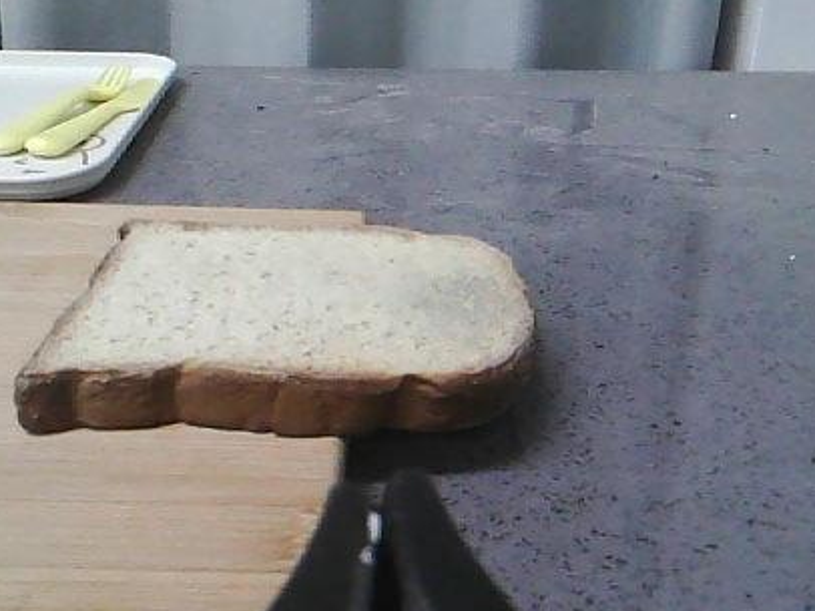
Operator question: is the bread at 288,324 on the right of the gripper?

no

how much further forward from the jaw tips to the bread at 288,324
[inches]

6.5 inches

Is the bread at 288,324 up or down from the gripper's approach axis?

down

